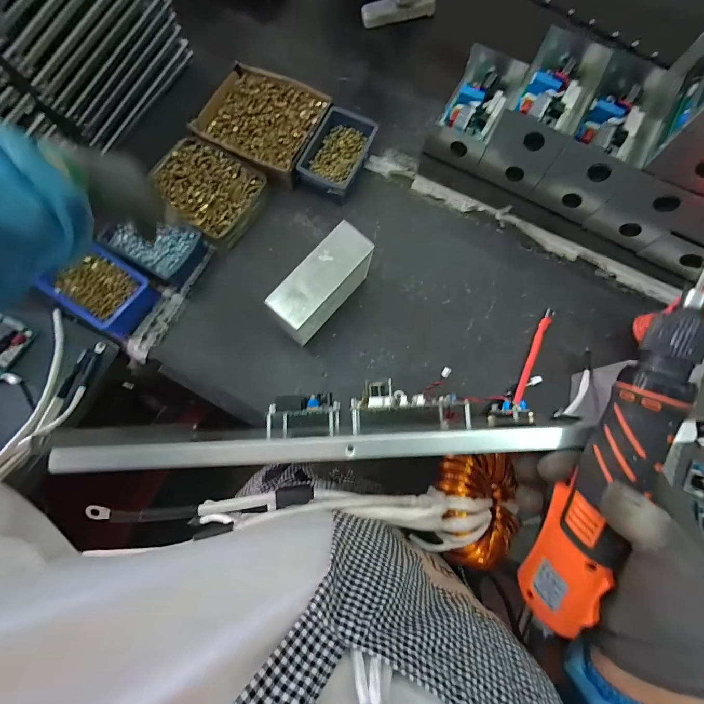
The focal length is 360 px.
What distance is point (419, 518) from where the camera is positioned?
0.275 metres

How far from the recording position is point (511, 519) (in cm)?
34.7

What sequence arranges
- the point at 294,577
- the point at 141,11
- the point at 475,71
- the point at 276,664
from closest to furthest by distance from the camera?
the point at 276,664
the point at 294,577
the point at 141,11
the point at 475,71

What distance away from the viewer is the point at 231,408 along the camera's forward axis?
0.574 meters

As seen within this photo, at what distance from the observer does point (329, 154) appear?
64.6 centimetres

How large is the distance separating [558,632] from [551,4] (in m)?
1.155

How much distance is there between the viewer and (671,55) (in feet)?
2.431

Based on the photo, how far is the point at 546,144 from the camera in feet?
1.934

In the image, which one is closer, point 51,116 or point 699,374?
point 51,116

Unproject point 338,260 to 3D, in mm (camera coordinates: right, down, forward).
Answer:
(-19, -125, 495)

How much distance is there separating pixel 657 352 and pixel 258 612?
26.9 centimetres

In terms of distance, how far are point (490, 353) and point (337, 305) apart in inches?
10.38

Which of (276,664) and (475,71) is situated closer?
(276,664)

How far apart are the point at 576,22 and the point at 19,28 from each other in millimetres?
1037

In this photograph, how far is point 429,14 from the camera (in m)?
0.768

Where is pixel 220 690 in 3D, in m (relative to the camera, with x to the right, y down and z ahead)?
(-0.049, 0.127, 0.136)

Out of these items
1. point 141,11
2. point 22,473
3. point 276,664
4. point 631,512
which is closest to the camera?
point 276,664

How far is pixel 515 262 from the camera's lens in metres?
0.632

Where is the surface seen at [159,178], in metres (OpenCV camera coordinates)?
(-0.324, -0.292, 0.608)

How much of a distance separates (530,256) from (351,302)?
0.329 m

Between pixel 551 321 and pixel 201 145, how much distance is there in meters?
0.668

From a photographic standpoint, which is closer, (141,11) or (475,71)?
(141,11)

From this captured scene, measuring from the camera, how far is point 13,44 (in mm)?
468
